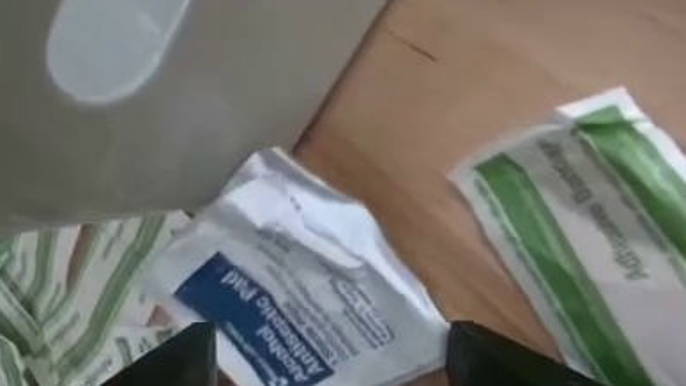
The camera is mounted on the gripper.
[request] Find the gripper-frame vertical offset from the pointing axis to the green-striped strip packet @ 630,254. Answer in mm. Answer in a sentence.
[reply] Shift 22 mm up to line up.
[request] is the green-striped strip packet @ 630,254 on the gripper's right side
[reply] Yes
